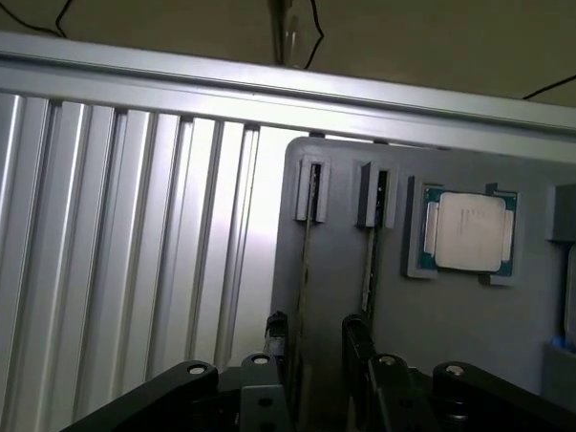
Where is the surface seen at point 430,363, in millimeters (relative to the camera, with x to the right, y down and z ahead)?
(83, 86, 217)

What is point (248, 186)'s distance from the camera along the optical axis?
227 mm

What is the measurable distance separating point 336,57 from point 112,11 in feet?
2.19

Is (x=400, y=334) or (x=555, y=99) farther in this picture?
(x=555, y=99)

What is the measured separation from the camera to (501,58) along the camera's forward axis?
111.3 centimetres

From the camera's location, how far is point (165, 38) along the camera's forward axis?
1084 millimetres

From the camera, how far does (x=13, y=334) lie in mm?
217

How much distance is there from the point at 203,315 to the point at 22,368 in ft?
0.37

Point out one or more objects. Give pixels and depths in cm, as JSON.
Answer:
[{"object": "square processor", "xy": [468, 232], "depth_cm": 20.7}, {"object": "ram", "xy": [305, 256], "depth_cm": 21.0}]

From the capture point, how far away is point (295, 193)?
21.8 centimetres

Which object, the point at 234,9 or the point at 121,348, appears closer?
the point at 121,348

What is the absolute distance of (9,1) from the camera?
107.5 cm

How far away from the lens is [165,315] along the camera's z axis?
223mm

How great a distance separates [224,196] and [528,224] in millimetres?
182

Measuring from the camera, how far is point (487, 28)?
111.8cm

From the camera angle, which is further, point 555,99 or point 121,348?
point 555,99

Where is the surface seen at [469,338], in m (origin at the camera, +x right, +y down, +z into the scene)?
(0.106, 0.072, 0.218)

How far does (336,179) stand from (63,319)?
7.13 inches
